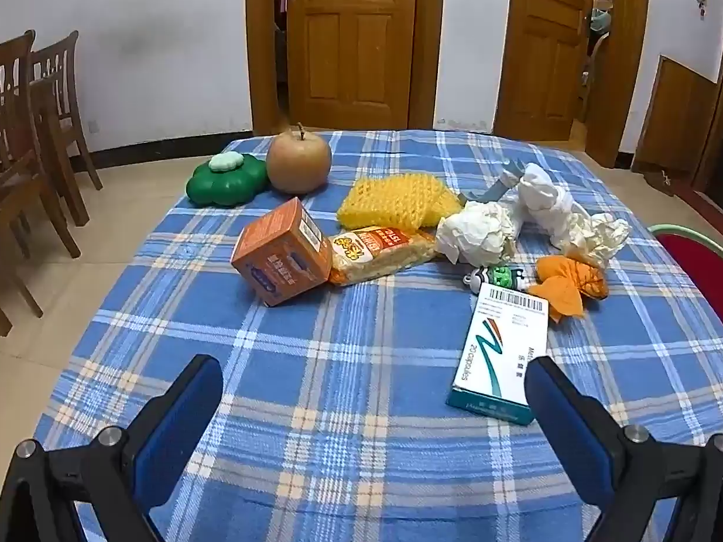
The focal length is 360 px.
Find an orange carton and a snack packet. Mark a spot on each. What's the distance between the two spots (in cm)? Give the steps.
Orange carton: pixel (281, 254), depth ~ 21.1 cm
Snack packet: pixel (381, 254), depth ~ 25.8 cm
Difference across the image ~ 6.0 cm
Depth difference = 25.8 - 21.1 = 4.7 cm
Distance = sqrt(difference across the image**2 + depth difference**2) = sqrt(6.0**2 + 4.7**2) = 7.6 cm
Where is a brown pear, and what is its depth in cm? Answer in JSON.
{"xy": [299, 163], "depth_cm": 33.2}
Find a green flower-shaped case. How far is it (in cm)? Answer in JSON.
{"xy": [229, 181], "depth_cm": 33.5}
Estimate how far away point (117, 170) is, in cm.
177.9
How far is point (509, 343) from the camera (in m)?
0.19
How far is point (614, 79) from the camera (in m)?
1.78
